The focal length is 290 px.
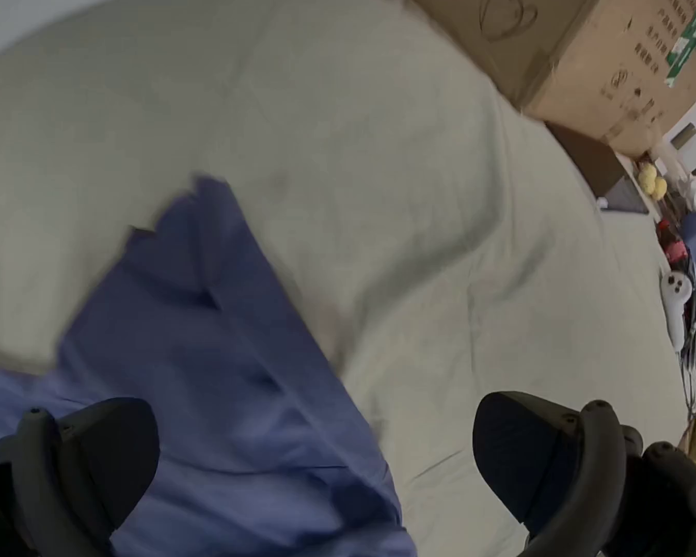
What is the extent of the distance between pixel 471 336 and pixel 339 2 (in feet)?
1.74

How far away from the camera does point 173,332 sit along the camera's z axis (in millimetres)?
138

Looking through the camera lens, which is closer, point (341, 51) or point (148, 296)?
point (148, 296)

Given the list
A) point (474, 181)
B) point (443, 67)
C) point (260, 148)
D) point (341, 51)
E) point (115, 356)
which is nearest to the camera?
point (115, 356)

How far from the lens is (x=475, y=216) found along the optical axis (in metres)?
0.22

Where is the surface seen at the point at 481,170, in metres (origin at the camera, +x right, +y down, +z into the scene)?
(0.129, -0.099, 0.248)

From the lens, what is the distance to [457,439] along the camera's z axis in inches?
6.37

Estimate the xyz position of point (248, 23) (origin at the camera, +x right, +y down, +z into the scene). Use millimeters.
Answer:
(-122, -329, 267)

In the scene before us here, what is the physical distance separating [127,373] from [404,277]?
0.578 ft

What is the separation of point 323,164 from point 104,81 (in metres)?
0.27

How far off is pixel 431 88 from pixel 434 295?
0.814 ft

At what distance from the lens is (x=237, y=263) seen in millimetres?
159

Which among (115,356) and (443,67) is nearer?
(115,356)

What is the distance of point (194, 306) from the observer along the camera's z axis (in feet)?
0.48

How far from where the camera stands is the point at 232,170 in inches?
7.33

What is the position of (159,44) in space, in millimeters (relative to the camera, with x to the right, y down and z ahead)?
(-221, -279, 224)

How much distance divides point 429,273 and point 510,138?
0.750ft

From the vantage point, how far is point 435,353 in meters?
0.18

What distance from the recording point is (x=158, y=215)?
16.2 centimetres

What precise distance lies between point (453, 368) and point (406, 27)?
48.8 cm

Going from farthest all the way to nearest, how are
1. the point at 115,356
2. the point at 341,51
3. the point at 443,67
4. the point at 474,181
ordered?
the point at 443,67, the point at 341,51, the point at 474,181, the point at 115,356

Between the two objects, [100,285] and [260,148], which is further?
[260,148]

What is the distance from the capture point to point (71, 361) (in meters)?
0.12
